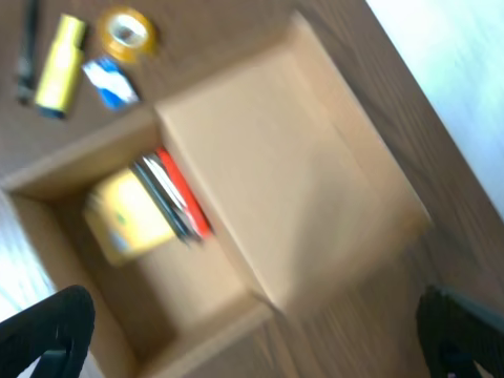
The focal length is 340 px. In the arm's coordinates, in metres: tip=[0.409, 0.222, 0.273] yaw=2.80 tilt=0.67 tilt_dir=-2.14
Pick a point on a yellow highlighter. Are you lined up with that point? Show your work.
Yellow highlighter: pixel (60, 69)
Spot straight below the gripper: (202, 277)
Gap right in the image ~ -0.163 m
Gap up in the image ~ 0.216 m
Image right, in the arm's axes = (cos(yaw), sin(yaw)) = (cos(2.80), sin(2.80)) = (-0.942, 0.335)
Image up, in the arm's axes = (-sin(yaw), cos(yaw)) = (-0.335, -0.942)
Move = gap right * image right + gap up * image up = -0.163 * (-0.942, 0.335) + 0.216 * (-0.335, -0.942) = (0.081, -0.258) m
New position = tip + move = (0.409, 0.222) + (0.081, -0.258) = (0.490, -0.036) m
Distance to move = sqrt(0.081**2 + (-0.258)**2) = 0.270 m
Lined up (within 0.02 m)? 0.270 >= 0.02, so no
